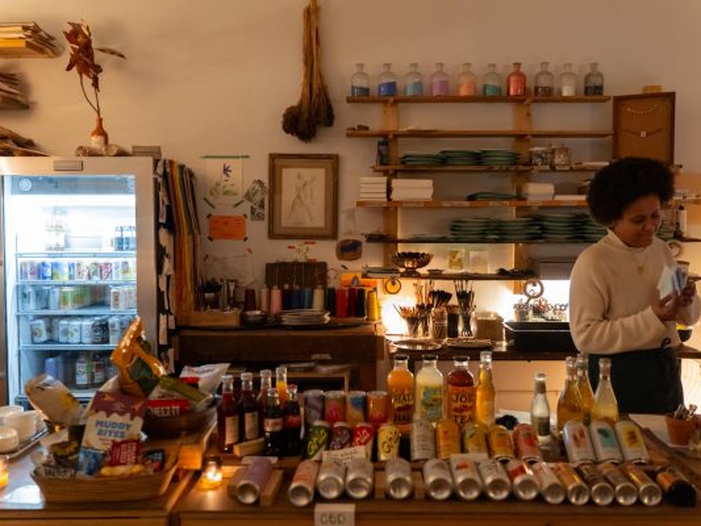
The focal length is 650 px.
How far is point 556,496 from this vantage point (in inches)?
59.4

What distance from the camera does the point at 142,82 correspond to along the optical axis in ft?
14.2

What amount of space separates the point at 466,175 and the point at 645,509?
2.99m

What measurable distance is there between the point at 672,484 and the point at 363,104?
3.23m

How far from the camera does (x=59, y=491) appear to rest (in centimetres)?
156

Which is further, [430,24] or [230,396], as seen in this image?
[430,24]

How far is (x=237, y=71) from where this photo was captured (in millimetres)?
4300

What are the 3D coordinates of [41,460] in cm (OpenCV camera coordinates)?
(-80, 51, 171)

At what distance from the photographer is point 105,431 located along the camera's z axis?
64.0 inches

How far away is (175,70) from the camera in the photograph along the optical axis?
14.2 ft

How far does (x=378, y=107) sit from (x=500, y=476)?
3135mm

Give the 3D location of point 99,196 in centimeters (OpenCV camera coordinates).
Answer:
(-148, -39, 389)

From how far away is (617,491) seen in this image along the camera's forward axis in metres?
1.50

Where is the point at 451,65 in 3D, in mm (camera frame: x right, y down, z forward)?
(658, -1286, 4236)

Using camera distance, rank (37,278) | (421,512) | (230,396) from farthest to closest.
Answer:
(37,278) > (230,396) > (421,512)

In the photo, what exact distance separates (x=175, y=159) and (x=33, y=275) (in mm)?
1128

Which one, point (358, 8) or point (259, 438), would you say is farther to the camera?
point (358, 8)

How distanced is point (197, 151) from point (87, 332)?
1.34 meters

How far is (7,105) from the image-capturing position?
4240 millimetres

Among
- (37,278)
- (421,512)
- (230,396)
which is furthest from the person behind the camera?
(37,278)

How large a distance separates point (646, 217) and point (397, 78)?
2383mm

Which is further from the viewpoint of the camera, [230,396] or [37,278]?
[37,278]

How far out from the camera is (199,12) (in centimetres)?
430
